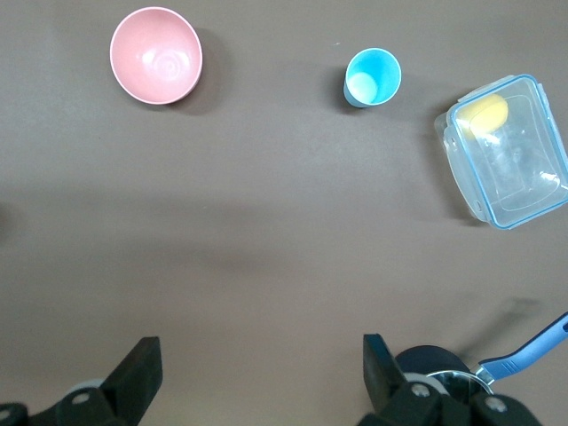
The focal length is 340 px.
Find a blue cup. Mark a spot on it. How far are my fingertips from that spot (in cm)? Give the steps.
Where the fingertips would meet: pixel (263, 339), depth: about 16.4 cm
Blue cup: pixel (374, 75), depth: about 53.5 cm
Forward = object depth - fingertip depth = 53.5 - 16.4 = 37.1 cm
Right of the fingertips: about 14.8 cm
Down from the fingertips: about -27.7 cm
Straight-line distance = sqrt(forward^2 + right^2 + down^2) = sqrt(37.1^2 + 14.8^2 + (-27.7)^2) = 48.6 cm
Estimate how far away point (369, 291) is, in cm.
59.4
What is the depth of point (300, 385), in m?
0.619
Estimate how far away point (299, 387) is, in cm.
62.0
